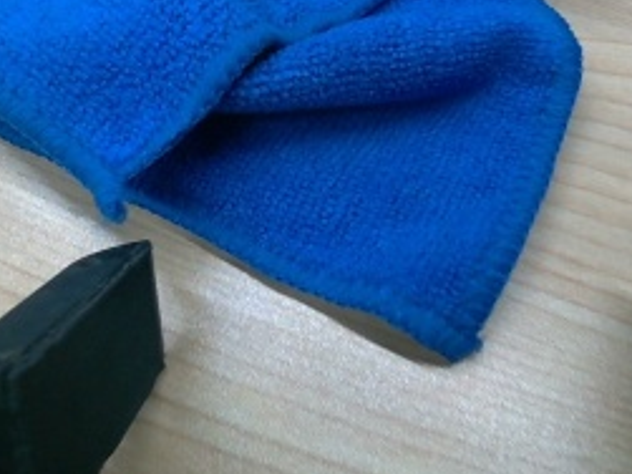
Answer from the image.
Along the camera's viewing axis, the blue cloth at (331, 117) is 123 millimeters out.
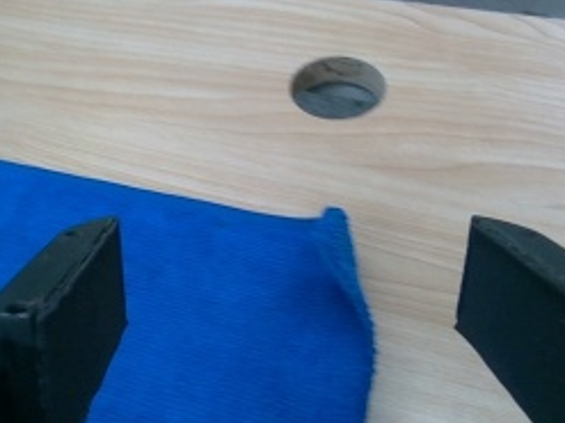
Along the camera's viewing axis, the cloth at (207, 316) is 189 millimeters out.
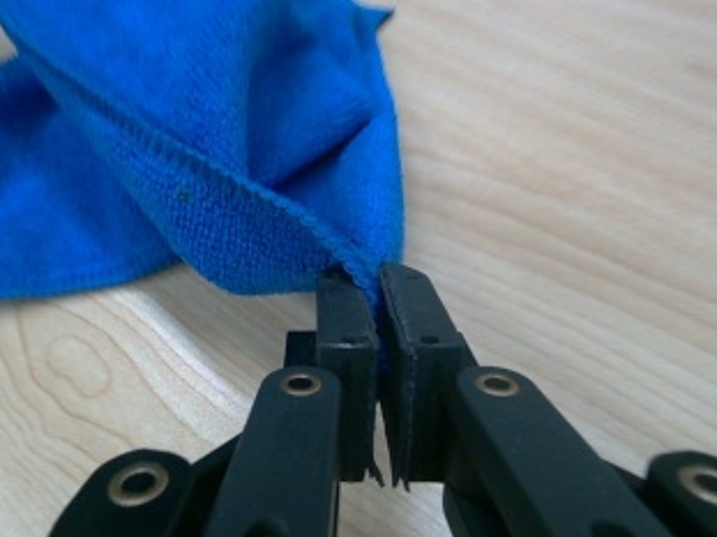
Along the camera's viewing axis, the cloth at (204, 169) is 102 millimeters out.
